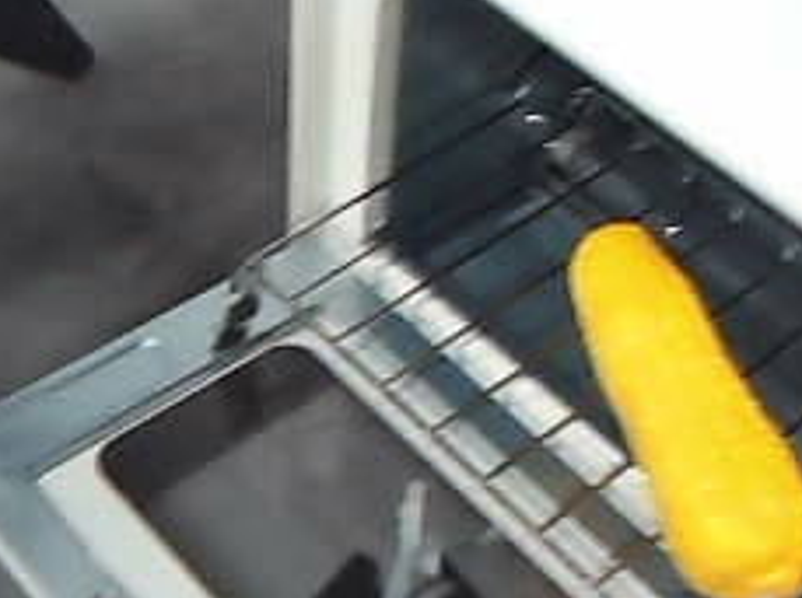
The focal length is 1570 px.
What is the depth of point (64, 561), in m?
0.48
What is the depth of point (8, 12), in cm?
48.8
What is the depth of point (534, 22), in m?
0.42
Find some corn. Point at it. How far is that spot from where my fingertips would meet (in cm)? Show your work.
Where the fingertips would meet: pixel (401, 592), depth ≈ 13.4 cm
Corn: pixel (744, 529), depth ≈ 41.8 cm
Ahead = object depth - fingertip depth = 41.8 - 13.4 = 28.4 cm
Right of the fingertips ≈ 9.1 cm
Down from the fingertips ≈ 3.8 cm
Straight-line distance = √(ahead² + right² + down²) = √(28.4² + 9.1² + 3.8²) = 30.1 cm
